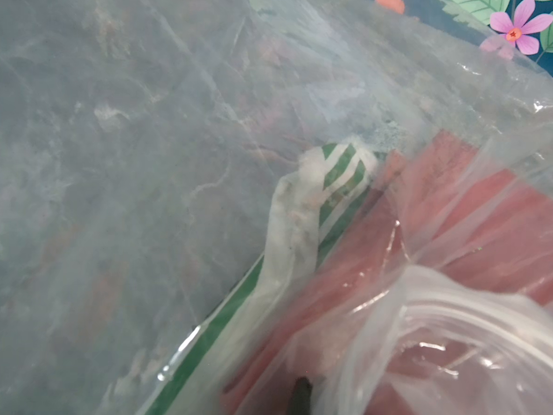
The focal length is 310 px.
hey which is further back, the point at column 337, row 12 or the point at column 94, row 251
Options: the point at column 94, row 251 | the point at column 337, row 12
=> the point at column 337, row 12
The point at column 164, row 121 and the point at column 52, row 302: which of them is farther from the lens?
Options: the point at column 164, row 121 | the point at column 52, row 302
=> the point at column 164, row 121
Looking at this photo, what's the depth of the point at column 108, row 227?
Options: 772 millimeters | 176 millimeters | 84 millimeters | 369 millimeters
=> 176 millimeters
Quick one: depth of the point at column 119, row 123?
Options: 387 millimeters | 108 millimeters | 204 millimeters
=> 204 millimeters
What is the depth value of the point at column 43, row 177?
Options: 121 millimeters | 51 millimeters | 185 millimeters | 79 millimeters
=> 185 millimeters
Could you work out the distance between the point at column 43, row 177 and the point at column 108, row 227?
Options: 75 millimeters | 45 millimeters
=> 45 millimeters
